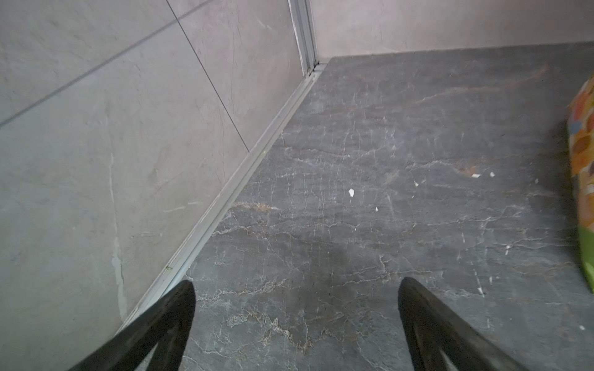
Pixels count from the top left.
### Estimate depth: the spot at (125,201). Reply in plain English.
From the lens, the spot at (125,201) is about 0.253 m away.

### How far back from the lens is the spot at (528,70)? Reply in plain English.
The depth of the spot at (528,70) is 0.296 m.

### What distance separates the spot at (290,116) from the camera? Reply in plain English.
The spot at (290,116) appears at a camera distance of 0.384 m.

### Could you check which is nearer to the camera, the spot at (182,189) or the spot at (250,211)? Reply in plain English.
Of the spot at (182,189) and the spot at (250,211), the one in front from the camera's view is the spot at (250,211).

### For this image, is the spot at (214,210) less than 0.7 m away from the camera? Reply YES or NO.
YES

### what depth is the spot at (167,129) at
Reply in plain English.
Seen from the camera, the spot at (167,129) lies at a depth of 0.281 m.

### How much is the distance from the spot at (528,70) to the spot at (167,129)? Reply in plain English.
A straight line from the spot at (528,70) to the spot at (167,129) would be 0.514 m long.

